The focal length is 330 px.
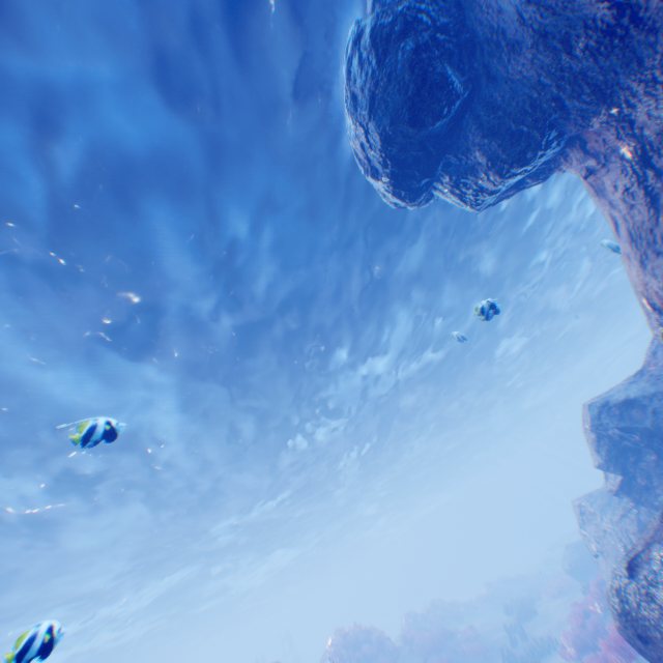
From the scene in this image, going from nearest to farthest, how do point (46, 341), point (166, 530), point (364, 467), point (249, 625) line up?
point (46, 341) → point (166, 530) → point (364, 467) → point (249, 625)

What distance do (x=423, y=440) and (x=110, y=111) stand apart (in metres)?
31.1

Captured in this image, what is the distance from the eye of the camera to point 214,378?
1285 centimetres

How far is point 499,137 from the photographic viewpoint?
543cm

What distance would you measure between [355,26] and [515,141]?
10.2 feet

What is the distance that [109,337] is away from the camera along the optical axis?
31.8ft

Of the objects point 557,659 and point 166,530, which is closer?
point 557,659

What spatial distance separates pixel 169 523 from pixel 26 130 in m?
20.0

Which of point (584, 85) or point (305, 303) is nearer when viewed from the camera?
point (584, 85)

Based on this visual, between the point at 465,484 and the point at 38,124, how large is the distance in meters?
70.7

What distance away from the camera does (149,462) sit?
14.5 metres

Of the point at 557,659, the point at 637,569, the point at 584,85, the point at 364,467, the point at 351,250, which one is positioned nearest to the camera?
the point at 584,85

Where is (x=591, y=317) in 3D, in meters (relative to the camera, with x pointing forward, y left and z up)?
(29.06, -22.75, 1.23)

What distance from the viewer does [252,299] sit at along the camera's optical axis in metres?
11.2

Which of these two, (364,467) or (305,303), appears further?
(364,467)

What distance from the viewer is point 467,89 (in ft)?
17.5

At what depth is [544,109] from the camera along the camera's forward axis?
4.96 metres

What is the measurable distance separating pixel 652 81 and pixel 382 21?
3.60 m

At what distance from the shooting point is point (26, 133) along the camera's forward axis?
621cm

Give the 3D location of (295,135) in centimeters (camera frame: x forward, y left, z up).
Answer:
(835, 90, 495)

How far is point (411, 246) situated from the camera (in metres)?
12.9

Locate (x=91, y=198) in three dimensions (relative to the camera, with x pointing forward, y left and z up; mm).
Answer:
(7320, 5296, 2940)

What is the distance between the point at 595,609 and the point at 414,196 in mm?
17696
